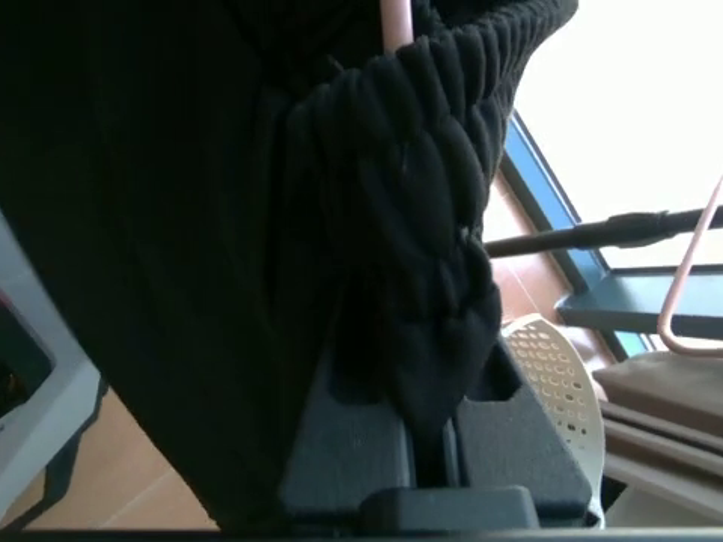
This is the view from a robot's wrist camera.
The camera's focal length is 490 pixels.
more distant of the point at 36,386 / the point at 530,336: The point at 530,336
more distant of the point at 577,300 / the point at 690,449: The point at 577,300
more distant of the point at 116,465 / the point at 524,225: The point at 524,225
lens-to-point at 705,411 distance: 1067 millimeters
measured distance the point at 690,449 to the point at 116,465: 1241 millimeters
